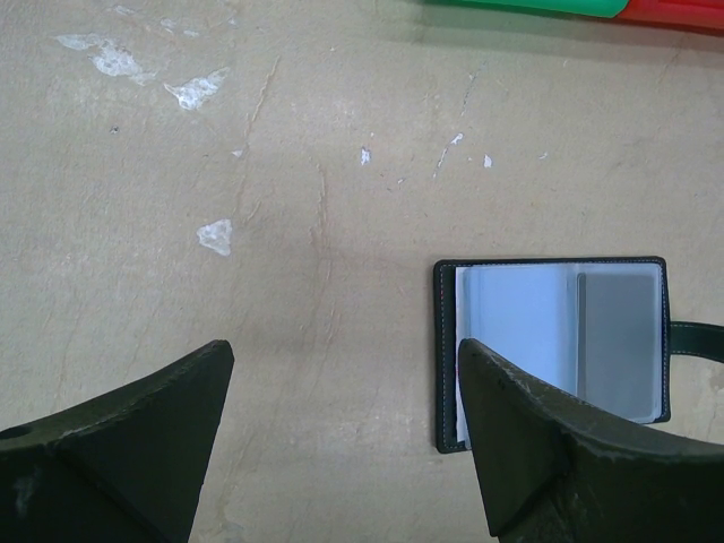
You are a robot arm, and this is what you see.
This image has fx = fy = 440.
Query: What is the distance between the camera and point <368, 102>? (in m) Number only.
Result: 0.230
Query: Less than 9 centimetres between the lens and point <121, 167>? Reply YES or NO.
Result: NO.
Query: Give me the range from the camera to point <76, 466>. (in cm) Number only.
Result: 6.7
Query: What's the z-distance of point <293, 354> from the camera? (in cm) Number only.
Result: 22.0
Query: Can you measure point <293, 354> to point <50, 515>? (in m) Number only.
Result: 0.159
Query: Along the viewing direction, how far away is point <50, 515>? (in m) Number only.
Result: 0.062
